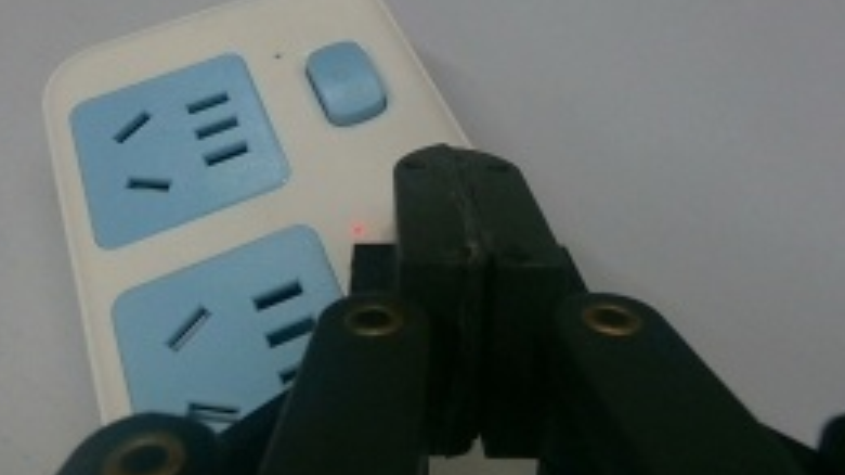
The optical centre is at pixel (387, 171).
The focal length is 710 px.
Question: Give the 3D coordinates of the small blue switch relative to the camera origin, in inches, with the axis convention x right, y down, z forward.
Answer: (-0.3, -0.7, 5.1)

Question: Estimate where the power strip is relative to the camera in 3D, returning x, y, z in inches with axes x right, y down, z forward.
Answer: (-1.1, -0.4, 5.1)

